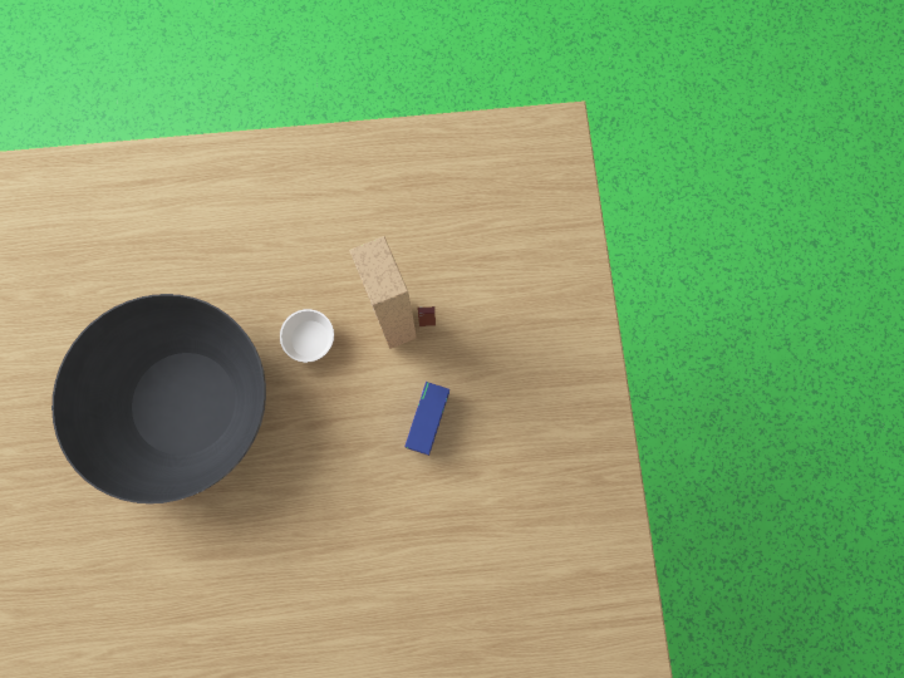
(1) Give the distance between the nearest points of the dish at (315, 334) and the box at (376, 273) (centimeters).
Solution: 4.4
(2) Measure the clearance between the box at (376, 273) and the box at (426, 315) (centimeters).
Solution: 0.8
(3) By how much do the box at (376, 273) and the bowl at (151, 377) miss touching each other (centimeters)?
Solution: 11.5
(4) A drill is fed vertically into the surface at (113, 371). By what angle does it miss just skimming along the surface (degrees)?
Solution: 46
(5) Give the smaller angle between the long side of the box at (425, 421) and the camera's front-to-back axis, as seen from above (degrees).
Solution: 13
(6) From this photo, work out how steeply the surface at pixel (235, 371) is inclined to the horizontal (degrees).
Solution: 38
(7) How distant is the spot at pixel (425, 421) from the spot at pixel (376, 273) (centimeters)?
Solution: 19.1
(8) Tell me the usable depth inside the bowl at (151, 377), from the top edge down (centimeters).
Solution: 6.5
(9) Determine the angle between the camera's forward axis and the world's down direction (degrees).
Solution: 11
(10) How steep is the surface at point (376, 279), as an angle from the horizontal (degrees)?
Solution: 0
